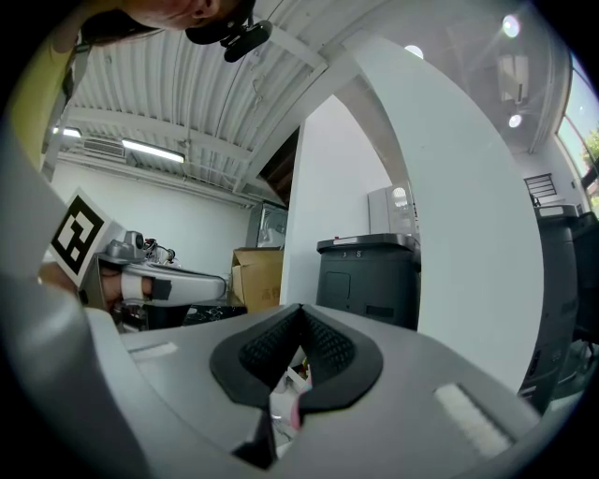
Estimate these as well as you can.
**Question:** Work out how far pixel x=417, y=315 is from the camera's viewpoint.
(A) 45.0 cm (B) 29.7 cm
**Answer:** A

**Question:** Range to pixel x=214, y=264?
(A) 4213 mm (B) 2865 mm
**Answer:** B

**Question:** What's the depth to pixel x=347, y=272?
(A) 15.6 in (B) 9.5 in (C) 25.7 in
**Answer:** C

